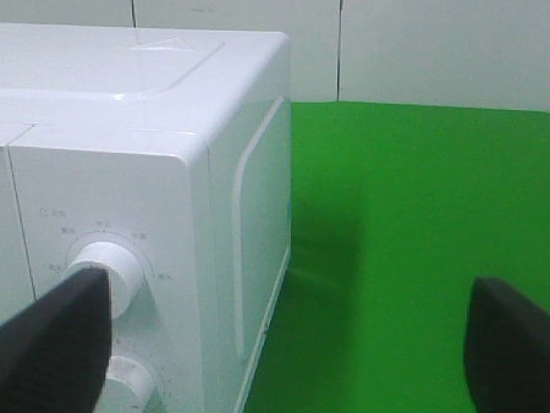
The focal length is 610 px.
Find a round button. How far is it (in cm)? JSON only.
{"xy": [111, 257], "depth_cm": 30.6}
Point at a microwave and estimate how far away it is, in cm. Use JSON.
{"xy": [125, 150], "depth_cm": 29.6}
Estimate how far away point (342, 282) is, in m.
0.59
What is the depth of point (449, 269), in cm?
61.2
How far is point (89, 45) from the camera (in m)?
0.49
